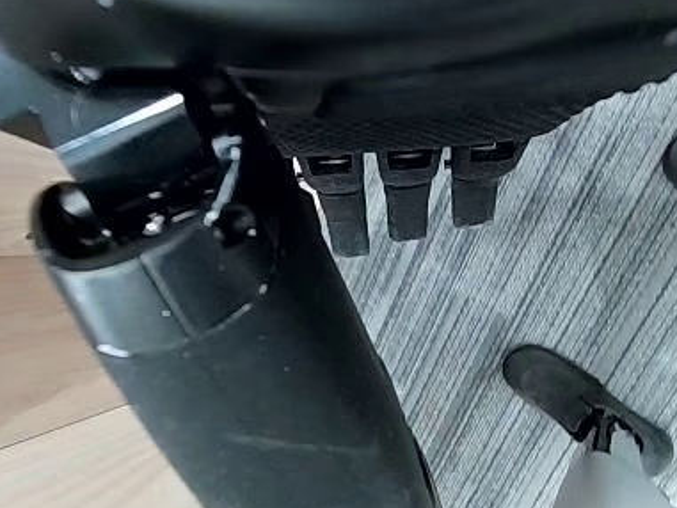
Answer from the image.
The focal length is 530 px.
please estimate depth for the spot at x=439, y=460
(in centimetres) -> 66.1 cm
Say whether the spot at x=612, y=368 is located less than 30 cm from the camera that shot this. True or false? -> false
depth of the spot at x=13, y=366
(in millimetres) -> 509 mm
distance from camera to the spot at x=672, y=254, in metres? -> 0.551 m
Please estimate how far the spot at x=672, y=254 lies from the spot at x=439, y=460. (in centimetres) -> 35.2 cm
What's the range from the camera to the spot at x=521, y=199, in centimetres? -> 60.5 cm
